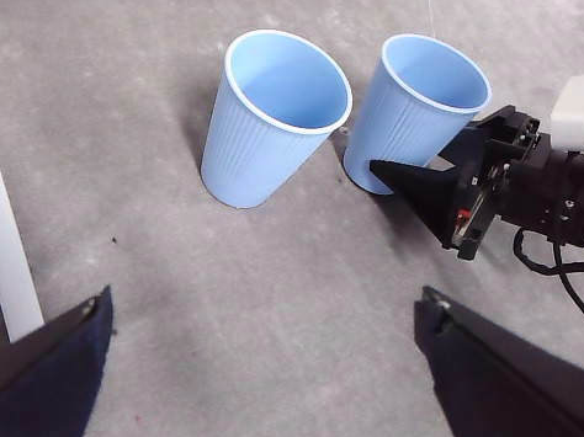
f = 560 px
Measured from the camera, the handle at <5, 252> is 12.4 in away.
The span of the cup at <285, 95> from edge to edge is 2.9 in.
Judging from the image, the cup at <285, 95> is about 4.6 in long.
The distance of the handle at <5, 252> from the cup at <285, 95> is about 8.2 in.
